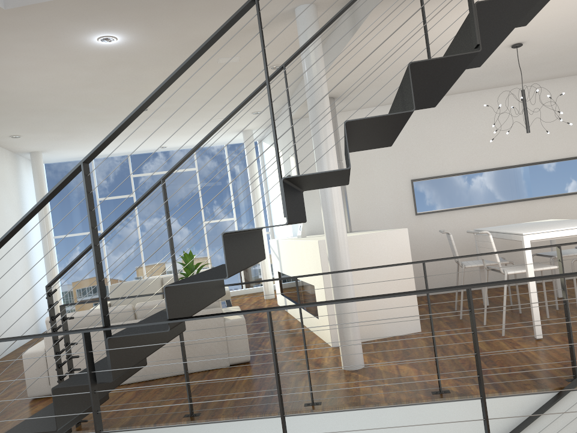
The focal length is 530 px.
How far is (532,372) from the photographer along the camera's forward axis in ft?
9.70

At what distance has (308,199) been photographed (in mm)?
6172

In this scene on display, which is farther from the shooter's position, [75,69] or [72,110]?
[72,110]

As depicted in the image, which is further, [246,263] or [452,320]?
[452,320]

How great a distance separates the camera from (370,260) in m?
4.24

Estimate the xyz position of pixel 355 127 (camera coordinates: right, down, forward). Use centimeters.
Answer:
(25, -34, 204)

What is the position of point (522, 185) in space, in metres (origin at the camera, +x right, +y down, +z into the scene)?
(2.62, -0.34, 6.00)

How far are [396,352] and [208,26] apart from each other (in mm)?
2608

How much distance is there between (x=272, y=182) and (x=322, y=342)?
13.1 feet

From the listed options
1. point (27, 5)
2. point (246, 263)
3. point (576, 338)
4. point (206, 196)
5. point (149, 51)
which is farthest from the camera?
point (206, 196)

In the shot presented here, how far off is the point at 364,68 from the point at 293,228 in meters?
2.81

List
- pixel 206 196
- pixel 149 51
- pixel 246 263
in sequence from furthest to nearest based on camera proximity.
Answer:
pixel 206 196
pixel 149 51
pixel 246 263

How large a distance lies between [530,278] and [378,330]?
2.56 meters

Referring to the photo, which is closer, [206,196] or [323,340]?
[323,340]

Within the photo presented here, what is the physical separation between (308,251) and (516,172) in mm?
2904

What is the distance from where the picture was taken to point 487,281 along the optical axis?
423 centimetres

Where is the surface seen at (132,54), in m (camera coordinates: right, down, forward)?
(-1.16, -1.20, 3.98)

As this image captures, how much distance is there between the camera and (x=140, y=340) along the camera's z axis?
7.47ft

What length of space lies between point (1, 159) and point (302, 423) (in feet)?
17.6

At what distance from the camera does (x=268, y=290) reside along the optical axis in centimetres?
749

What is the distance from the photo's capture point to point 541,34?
4.18 m

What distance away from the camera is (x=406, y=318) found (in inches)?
168

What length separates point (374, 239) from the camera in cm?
425
